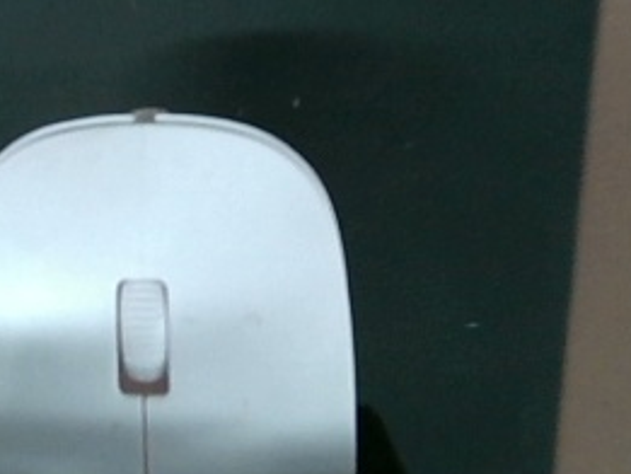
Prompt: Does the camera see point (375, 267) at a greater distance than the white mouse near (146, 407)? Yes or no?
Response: Yes.

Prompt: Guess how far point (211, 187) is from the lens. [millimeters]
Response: 124 mm.

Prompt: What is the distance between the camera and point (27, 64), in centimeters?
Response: 17.0 cm.

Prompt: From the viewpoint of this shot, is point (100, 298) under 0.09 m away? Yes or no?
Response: No.

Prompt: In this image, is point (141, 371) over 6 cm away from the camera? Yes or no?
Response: Yes.

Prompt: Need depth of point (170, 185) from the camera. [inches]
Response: 4.9 in.

